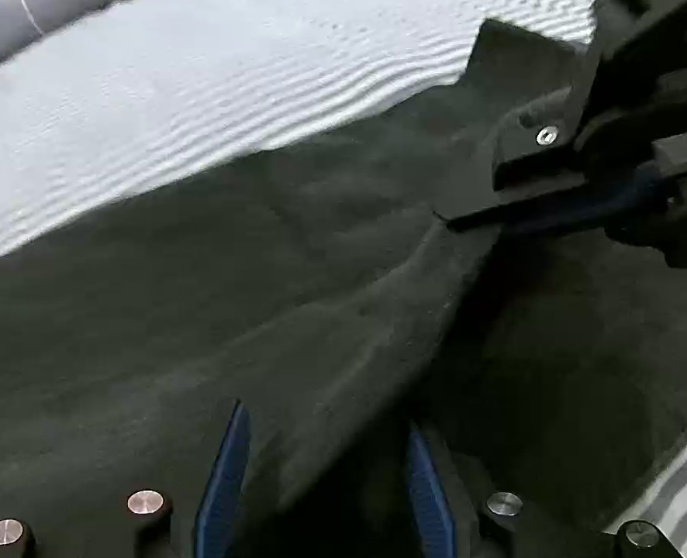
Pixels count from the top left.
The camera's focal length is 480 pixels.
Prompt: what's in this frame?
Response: A wrist-camera view of a gripper with blue finger pads over a dark cloth, with another black gripper at the upper right and a white rippled fabric behind.

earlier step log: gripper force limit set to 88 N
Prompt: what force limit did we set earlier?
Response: 88 N

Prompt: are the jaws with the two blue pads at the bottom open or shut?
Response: open

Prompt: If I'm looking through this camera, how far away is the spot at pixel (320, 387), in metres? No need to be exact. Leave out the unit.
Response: 0.17

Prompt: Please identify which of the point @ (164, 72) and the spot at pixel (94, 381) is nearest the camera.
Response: spot at pixel (94, 381)

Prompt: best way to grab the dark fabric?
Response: pinch the raised edge gently

